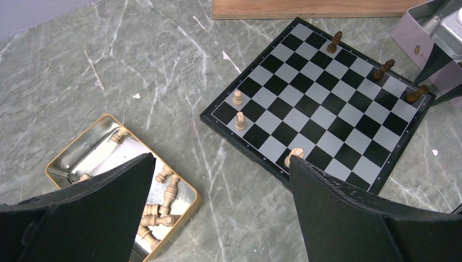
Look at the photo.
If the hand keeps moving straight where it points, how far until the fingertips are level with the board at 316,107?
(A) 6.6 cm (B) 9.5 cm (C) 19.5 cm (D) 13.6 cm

C

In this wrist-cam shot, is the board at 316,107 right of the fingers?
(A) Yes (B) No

A

